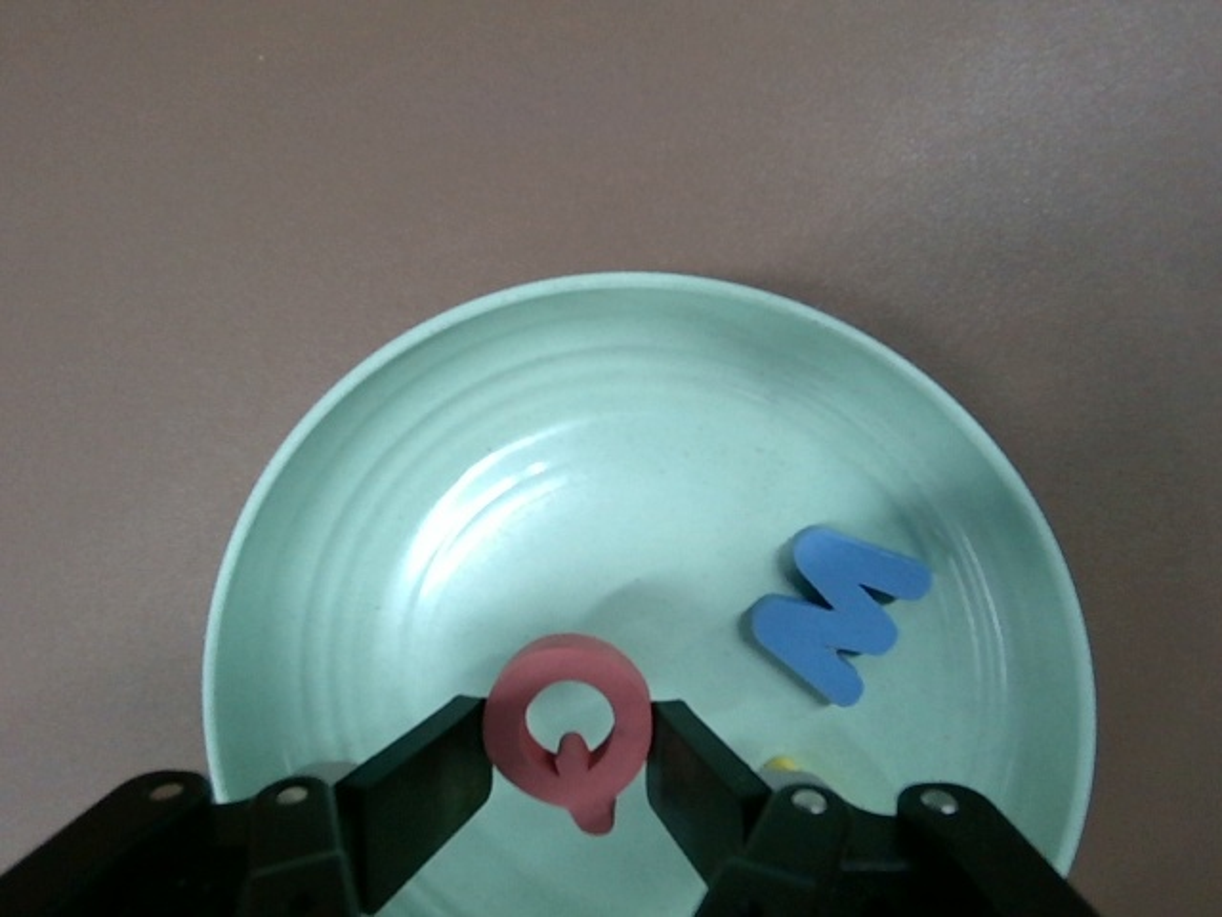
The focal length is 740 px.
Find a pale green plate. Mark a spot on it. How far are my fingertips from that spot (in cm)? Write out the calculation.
Where the fingertips would meet: at (570, 746), depth ≈ 16.4 cm
Pale green plate: at (596, 453), depth ≈ 18.4 cm
Ahead = object depth - fingertip depth = 18.4 - 16.4 = 2.0 cm
Right of the fingertips ≈ 0.5 cm
Down from the fingertips ≈ -6.5 cm
Distance = √(ahead² + right² + down²) = √(2.0² + 0.5² + (-6.5)²) = 6.8 cm
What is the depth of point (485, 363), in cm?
17.4
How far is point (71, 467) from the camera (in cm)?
20.3
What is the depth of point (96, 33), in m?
0.19
